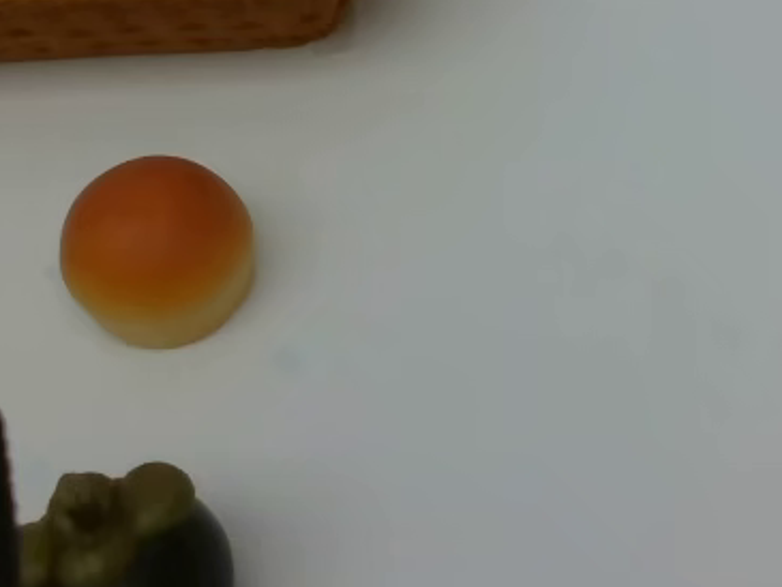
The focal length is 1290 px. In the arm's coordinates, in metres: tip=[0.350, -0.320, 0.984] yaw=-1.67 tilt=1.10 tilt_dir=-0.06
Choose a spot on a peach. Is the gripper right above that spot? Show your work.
Peach: pixel (155, 249)
Where the gripper would land: below the picture
Error right in the picture ≈ -0.104 m
Error up in the picture ≈ 0.195 m
Picture right, in the arm's axes = (cos(yaw), sin(yaw)) = (cos(-1.67), sin(-1.67)) = (-0.099, -0.995)
Picture up, in the arm's axes = (-sin(yaw), cos(yaw)) = (0.995, -0.099)
Move = error right × picture right + error up × picture up = -0.104 × (-0.099, -0.995) + 0.195 × (0.995, -0.099) = (0.204, 0.084) m
New position = tip + move = (0.350, -0.320) + (0.204, 0.084) = (0.554, -0.236) m
Distance to move = √(0.204² + 0.084²) = 0.221 m
Lined up (within 0.02 m)? 0.221 ≥ 0.02, so no
